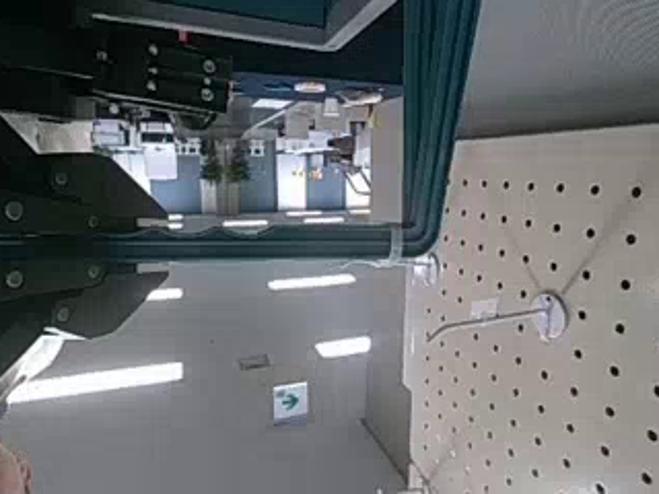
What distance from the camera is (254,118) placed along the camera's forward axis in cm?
635.8

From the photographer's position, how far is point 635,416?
0.265m

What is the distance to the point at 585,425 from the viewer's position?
301mm

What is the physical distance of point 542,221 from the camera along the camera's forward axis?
330 mm

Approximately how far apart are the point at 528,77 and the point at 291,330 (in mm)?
3721

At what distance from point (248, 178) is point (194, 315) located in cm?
281.7

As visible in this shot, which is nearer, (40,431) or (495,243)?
(495,243)

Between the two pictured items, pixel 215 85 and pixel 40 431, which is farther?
pixel 40 431

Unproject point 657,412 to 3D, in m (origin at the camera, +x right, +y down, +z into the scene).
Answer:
(0.194, 0.098, 0.252)

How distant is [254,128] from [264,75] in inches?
199.47

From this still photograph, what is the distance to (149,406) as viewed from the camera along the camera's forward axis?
3161mm

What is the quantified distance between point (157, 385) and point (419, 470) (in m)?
3.201

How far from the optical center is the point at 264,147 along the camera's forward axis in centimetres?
649.2

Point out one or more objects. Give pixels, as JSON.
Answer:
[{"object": "handle", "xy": [283, 241]}]

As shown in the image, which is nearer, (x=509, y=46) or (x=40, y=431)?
(x=509, y=46)

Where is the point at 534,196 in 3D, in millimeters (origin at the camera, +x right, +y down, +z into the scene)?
(158, -39, 338)

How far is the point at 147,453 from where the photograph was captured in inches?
109.99

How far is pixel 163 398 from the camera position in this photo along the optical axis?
322.7cm
